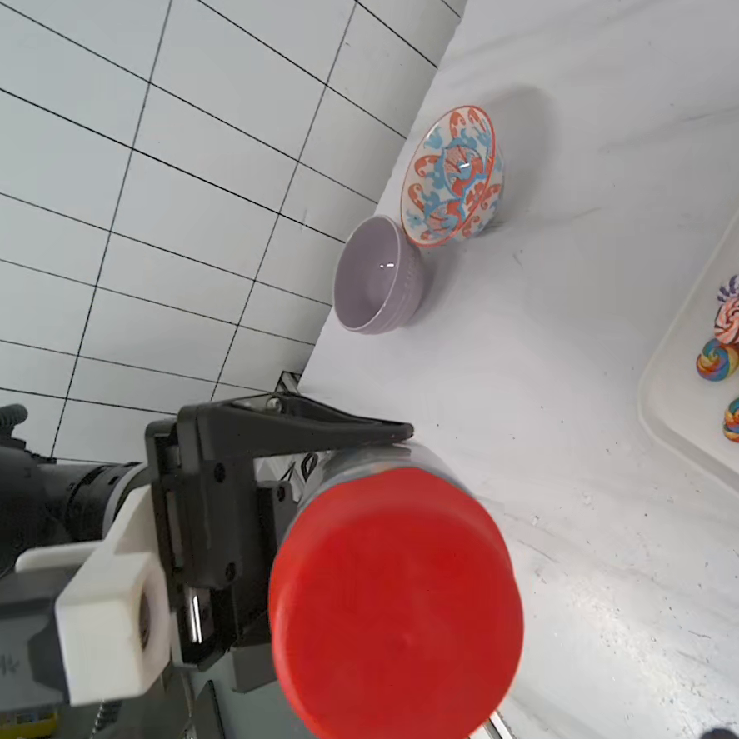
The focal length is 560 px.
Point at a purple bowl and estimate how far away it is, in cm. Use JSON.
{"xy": [367, 278], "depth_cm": 61.8}
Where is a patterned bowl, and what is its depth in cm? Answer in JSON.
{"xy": [456, 167], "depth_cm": 55.7}
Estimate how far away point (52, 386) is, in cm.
64.8
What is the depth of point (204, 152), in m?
0.602
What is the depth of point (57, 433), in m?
0.679
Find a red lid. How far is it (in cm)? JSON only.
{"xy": [396, 597], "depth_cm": 13.6}
